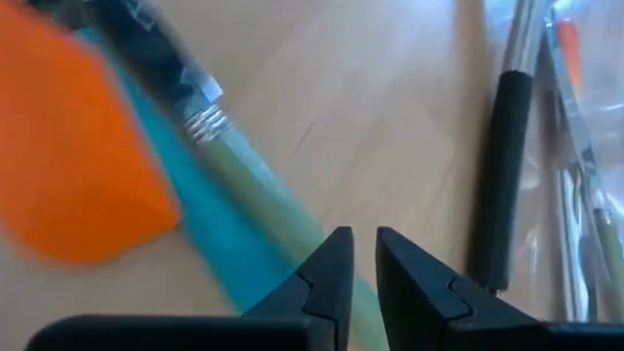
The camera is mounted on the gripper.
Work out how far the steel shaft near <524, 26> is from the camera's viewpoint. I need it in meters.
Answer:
The steel shaft near <524, 26> has a depth from the camera of 0.197 meters.
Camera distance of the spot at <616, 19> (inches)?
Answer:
Along the camera's viewing axis, the spot at <616, 19> is 12.0 inches out.
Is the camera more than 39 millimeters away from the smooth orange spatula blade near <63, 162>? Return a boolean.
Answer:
true
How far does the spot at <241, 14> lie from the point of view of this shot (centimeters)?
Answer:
The camera sees the spot at <241, 14> at a depth of 13.7 centimeters.
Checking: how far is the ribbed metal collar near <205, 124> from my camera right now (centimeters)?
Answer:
From where the picture was taken, the ribbed metal collar near <205, 124> is about 11.5 centimeters away.
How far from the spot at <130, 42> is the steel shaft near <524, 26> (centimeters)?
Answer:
The estimated distance from the spot at <130, 42> to the steel shaft near <524, 26> is 19.4 centimeters.
